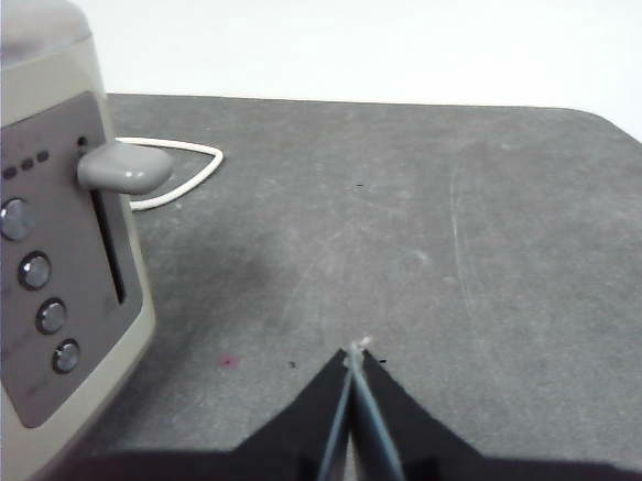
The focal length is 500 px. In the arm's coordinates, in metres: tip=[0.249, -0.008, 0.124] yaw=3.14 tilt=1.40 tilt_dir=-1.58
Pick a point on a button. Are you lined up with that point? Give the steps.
Button: pixel (35, 271)
Going straight down, the gripper lands: below the image
Error right in the image ≈ -0.116 m
Error up in the image ≈ 0.050 m
Image right, in the arm's axes = (cos(yaw), sin(yaw)) = (cos(3.14), sin(3.14)) = (-1.000, 0.002)
Image up, in the arm's axes = (-sin(yaw), cos(yaw)) = (-0.002, -1.000)
Move = error right × image right + error up × image up = -0.116 × (-1.000, 0.002) + 0.050 × (-0.002, -1.000) = (0.116, -0.050) m
Goal = tip + move = (0.249, -0.008) + (0.116, -0.050) = (0.365, -0.058) m
Distance to move = √(0.116² + (-0.050)²) = 0.126 m
Lined up (within 0.02 m)? 0.126 ≥ 0.02, so no
